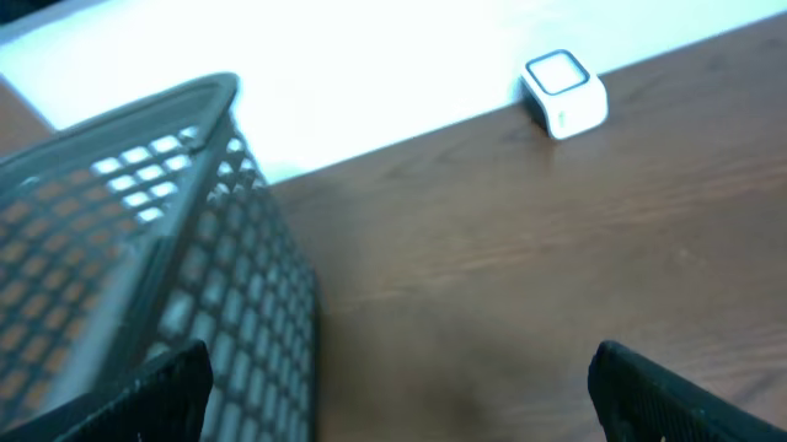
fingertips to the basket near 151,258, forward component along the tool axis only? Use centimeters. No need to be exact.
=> Approx. 9 cm.
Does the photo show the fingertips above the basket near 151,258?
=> No.
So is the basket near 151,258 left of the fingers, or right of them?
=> Left, no doubt.
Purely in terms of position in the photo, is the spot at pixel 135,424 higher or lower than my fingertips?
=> The spot at pixel 135,424 is lower in the photo.
